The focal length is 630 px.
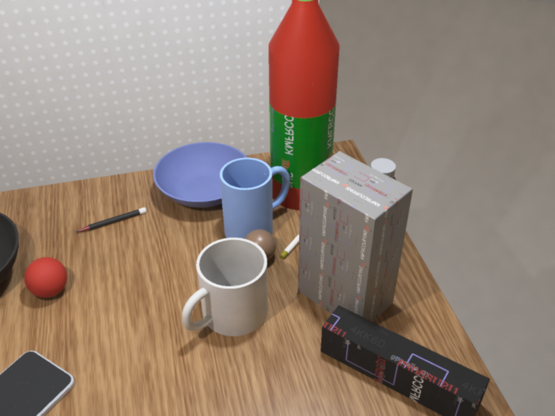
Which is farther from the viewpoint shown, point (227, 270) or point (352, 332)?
point (227, 270)

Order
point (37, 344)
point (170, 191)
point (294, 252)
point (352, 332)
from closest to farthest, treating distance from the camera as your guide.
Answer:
1. point (352, 332)
2. point (37, 344)
3. point (294, 252)
4. point (170, 191)

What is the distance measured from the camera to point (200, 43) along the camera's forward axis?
1.124 m

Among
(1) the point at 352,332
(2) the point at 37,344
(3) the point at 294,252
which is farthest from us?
(3) the point at 294,252

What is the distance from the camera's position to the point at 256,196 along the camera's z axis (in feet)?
2.584

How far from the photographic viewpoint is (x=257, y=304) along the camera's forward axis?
28.04 inches

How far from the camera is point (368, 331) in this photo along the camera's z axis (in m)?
0.677

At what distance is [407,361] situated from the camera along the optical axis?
64.8cm

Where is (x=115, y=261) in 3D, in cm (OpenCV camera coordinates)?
(-21.2, 6.9, 82.4)

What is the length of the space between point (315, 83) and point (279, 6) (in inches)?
16.02

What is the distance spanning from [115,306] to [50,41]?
52.6 centimetres

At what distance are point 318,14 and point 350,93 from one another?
217.4cm

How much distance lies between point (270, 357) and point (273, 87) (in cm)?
33.1

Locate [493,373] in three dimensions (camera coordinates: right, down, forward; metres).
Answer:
(0.598, 0.458, 1.743)

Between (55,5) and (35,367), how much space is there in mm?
609

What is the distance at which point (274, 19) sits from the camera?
3.700ft

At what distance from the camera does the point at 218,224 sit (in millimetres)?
877

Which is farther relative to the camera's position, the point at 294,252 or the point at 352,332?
the point at 294,252

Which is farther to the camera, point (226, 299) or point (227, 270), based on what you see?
point (227, 270)

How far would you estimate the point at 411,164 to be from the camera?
2.466 meters

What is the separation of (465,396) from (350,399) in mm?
119

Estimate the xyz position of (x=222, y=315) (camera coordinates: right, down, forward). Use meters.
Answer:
(-0.062, 0.120, 0.709)

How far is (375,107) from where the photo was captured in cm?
278.0
